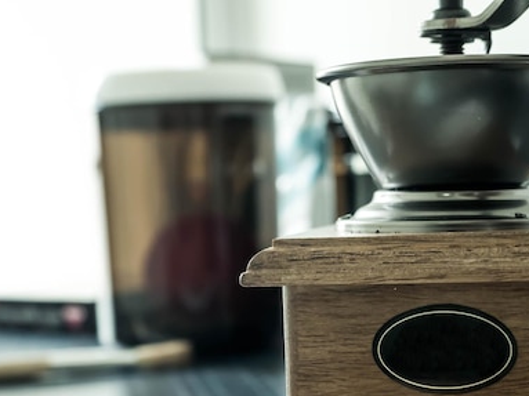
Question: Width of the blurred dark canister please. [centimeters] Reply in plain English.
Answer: Approximately 9.5 cm.

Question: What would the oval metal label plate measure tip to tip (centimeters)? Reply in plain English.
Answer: It measures roughly 4.6 cm.

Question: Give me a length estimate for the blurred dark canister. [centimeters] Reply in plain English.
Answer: Somewhere around 16.1 cm.

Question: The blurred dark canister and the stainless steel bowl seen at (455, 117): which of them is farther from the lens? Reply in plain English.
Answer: The blurred dark canister, it's more distant.

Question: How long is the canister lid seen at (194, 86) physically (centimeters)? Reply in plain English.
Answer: Roughly 10.2 cm.

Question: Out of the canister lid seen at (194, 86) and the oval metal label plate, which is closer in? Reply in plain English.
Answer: Going with the oval metal label plate.

